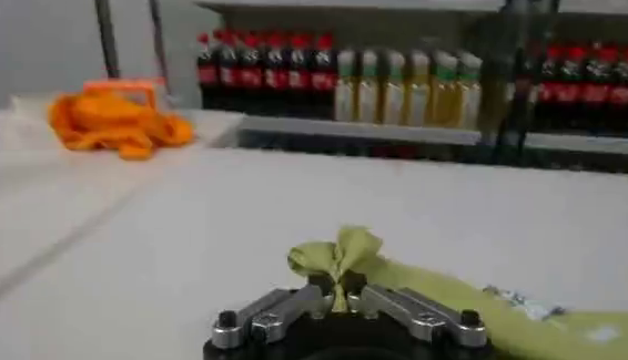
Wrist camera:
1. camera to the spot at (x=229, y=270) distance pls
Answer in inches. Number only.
12.7
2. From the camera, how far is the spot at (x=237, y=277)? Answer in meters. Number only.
0.315
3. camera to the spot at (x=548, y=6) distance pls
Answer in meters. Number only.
0.866
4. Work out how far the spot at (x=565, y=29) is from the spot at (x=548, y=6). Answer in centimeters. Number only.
44.6
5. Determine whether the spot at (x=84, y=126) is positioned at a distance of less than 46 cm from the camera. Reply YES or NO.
NO.
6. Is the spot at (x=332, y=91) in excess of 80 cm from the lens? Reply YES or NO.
YES.
